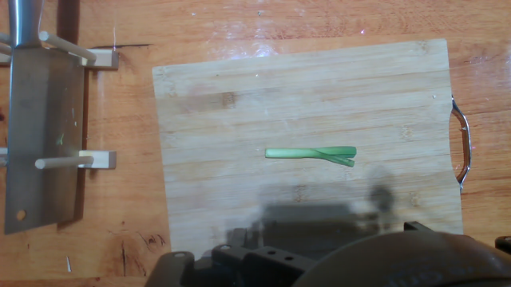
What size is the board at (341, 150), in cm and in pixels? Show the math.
Real size ≈ 32.3 cm
Opposite edges: (163, 168), (449, 140)
Size in pixels = sqrt((449 - 163)^2 + (168 - 140)^2) = 287 px
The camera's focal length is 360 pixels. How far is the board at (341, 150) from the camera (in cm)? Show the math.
Distance = focal length * real size / size in pixels = 360 * 32.3 / 287 = 40.5 cm
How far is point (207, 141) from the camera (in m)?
0.408
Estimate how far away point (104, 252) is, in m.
0.428
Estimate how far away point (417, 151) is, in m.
0.408
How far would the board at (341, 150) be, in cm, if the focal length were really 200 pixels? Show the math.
Distance = focal length * real size / size in pixels = 200 * 32.3 / 287 = 22.5 cm
